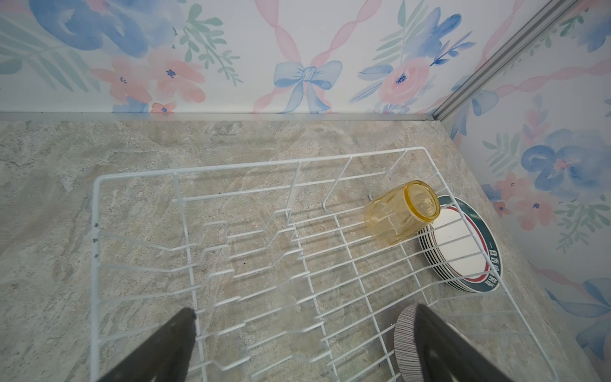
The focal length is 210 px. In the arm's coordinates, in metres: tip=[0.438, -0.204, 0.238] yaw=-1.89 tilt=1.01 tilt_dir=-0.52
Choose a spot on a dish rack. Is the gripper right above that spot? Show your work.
Dish rack: at (245, 242)
Going straight down, the gripper lands at: (246, 323)
Error right in the picture ≈ -0.013 m
Error up in the picture ≈ 0.100 m
Picture right, in the arm's axes = (cos(yaw), sin(yaw)) = (cos(-1.89), sin(-1.89)) = (-0.314, -0.949)
Picture up, in the arm's axes = (-sin(yaw), cos(yaw)) = (0.949, -0.314)
Move = error right × picture right + error up × picture up = -0.013 × (-0.314, -0.949) + 0.100 × (0.949, -0.314) = (0.099, -0.019) m
New position = tip + move = (0.438, -0.204) + (0.099, -0.019) = (0.537, -0.223) m
Distance to move = √(0.099² + (-0.019)²) = 0.101 m
Lined up (within 0.02 m)? 0.101 ≥ 0.02, so no
